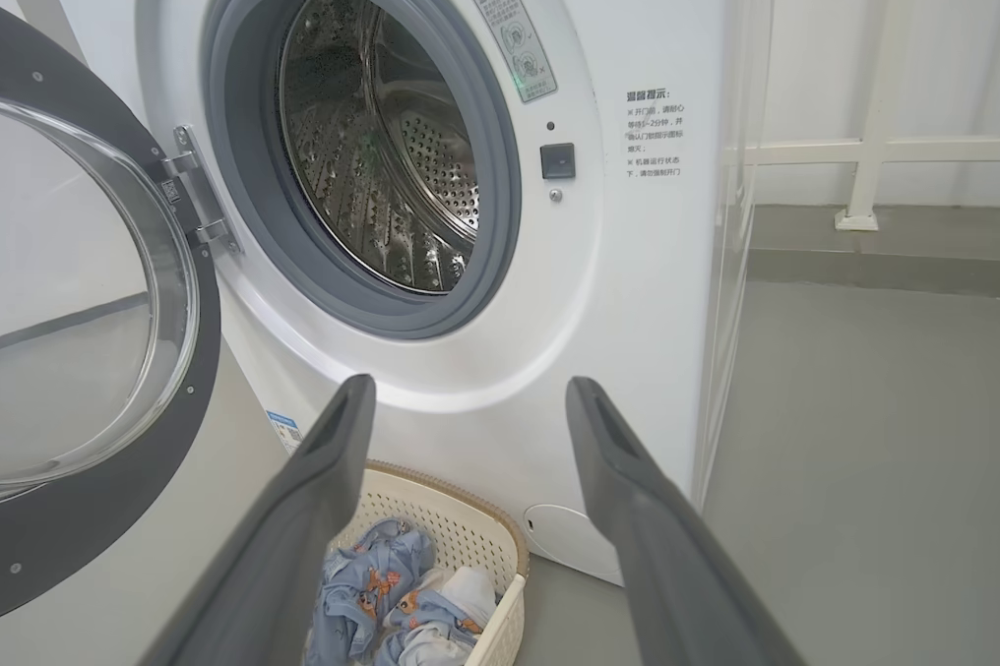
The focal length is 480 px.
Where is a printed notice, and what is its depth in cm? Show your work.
Location: (656, 108)
Opposite edges: (654, 88), (656, 177)
Span in pixels = √((656 − 654)² + (177 − 88)²) = 89 px
Real span ≈ 4.6 cm
Depth = focal length × real span / span in pixels = 480 × 4.6 / 89 = 24.8 cm
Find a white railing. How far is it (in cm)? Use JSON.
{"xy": [870, 151], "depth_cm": 90.4}
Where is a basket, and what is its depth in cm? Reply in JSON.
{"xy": [480, 541], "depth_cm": 53.0}
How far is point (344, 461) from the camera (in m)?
0.085
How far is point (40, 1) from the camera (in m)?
0.469
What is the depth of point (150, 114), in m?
0.486
